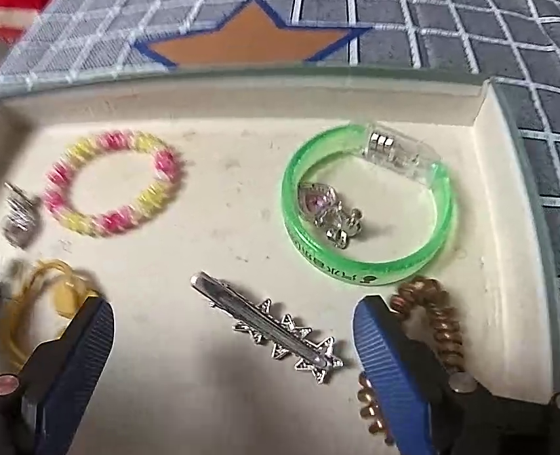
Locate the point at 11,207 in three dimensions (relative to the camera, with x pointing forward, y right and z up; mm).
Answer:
(187, -147, 9)

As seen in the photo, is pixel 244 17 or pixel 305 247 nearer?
pixel 305 247

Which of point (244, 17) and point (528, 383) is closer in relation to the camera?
point (528, 383)

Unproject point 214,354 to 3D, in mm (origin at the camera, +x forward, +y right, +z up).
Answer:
(150, -24, -49)

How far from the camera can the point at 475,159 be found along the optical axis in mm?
185

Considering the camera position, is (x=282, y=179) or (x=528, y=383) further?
(x=282, y=179)

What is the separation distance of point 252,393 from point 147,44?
23.6 cm

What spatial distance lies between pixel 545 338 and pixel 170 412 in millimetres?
140

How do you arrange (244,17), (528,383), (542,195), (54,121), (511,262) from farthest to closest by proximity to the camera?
(244,17)
(54,121)
(542,195)
(511,262)
(528,383)

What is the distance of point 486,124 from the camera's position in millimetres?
174

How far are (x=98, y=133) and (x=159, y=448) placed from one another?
0.167 m

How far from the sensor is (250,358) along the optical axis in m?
0.148

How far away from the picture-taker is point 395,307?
0.149 m

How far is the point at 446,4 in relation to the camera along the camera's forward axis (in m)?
0.253

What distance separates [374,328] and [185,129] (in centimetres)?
14.8

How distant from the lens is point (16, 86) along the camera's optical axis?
0.814 ft

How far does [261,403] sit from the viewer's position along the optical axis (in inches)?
5.52

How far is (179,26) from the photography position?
0.854 ft

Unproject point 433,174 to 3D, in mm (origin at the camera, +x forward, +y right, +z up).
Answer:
(167, 68, 22)

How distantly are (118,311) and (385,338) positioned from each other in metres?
0.114

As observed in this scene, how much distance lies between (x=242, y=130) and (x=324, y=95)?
0.151 feet

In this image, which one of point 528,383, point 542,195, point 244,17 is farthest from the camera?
point 244,17

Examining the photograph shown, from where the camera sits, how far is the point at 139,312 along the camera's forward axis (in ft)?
0.523
